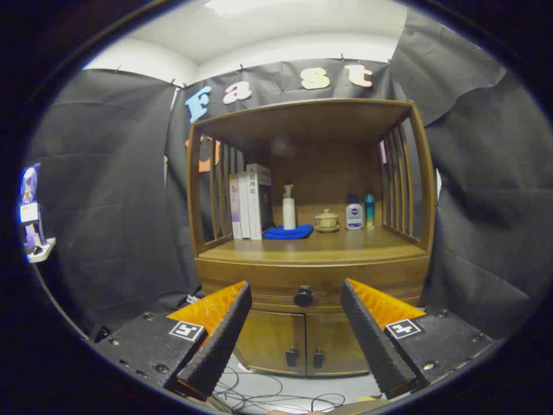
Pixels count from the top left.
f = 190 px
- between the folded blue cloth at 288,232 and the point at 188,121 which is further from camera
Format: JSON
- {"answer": "point at 188,121"}
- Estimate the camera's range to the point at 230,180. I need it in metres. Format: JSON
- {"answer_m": 0.595}
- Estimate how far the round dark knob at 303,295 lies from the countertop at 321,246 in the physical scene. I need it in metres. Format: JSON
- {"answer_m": 0.178}
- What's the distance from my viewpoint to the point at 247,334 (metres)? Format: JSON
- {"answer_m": 0.387}
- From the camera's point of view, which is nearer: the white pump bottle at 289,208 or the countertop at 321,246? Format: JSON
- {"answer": "countertop"}
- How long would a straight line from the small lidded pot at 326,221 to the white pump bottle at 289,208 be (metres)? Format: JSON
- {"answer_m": 0.141}
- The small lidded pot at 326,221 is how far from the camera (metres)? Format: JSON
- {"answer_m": 0.606}
